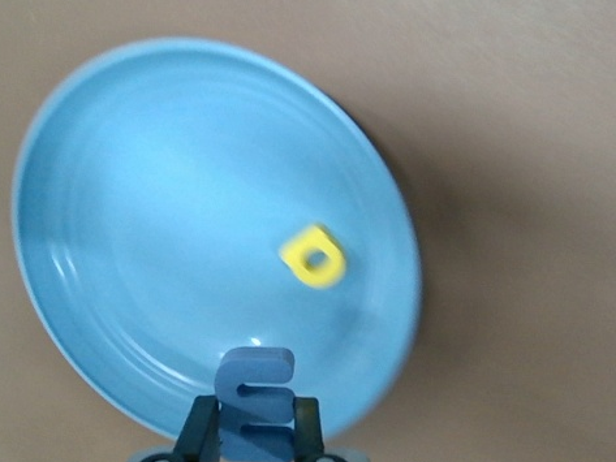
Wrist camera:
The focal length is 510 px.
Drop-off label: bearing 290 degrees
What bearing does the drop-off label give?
290 degrees

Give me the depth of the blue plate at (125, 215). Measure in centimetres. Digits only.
24.6

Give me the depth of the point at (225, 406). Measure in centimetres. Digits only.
14.2

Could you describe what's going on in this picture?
A gripper at the bottom edge holds a blue-grey piece shaped like a letter or digit over a round blue plate. A small yellow piece with a hole in it lies on the plate. The plate rests on a plain brown surface.

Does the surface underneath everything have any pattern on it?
No, it looks plain, with no obvious pattern.

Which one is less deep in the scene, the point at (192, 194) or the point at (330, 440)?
point at (192, 194)

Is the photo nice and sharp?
No, it looks somewhat blurry, including around the small piece lying in the dish.

